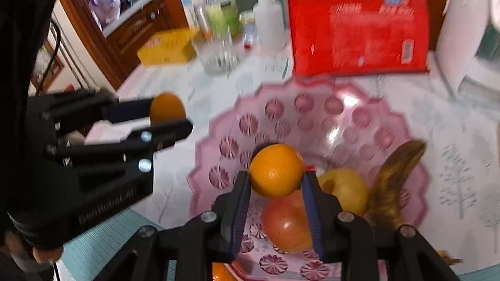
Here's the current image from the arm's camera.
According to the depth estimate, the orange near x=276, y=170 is 11 centimeters from the camera.
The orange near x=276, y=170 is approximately 3 centimeters in width.
